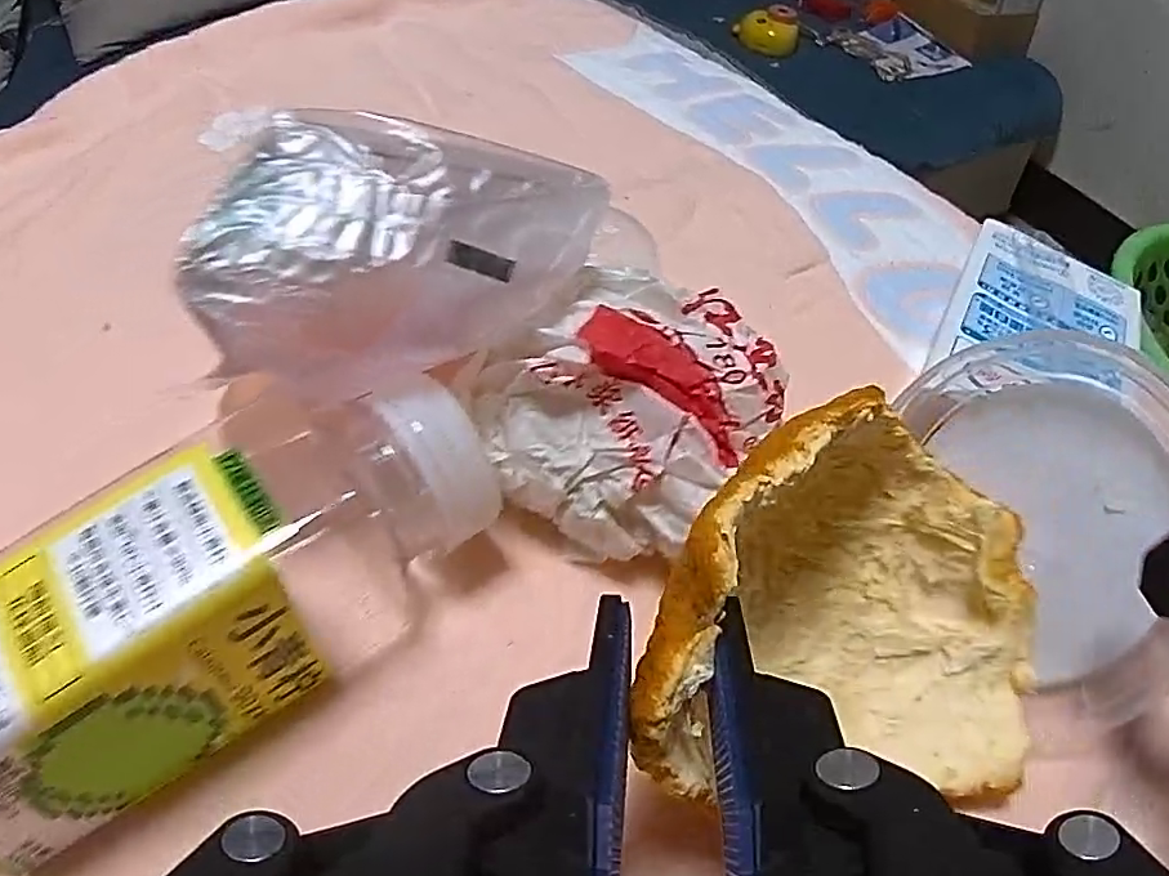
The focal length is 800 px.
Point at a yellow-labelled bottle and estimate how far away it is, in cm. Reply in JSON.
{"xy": [119, 615], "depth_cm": 11.5}
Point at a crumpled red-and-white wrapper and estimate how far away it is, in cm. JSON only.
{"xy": [647, 397], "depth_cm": 17.5}
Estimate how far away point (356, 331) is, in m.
0.152
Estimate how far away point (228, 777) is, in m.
0.146
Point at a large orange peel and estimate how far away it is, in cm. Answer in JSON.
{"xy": [869, 576], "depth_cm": 15.4}
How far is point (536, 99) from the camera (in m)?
0.370
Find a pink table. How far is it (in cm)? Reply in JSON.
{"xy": [17, 305], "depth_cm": 24.0}
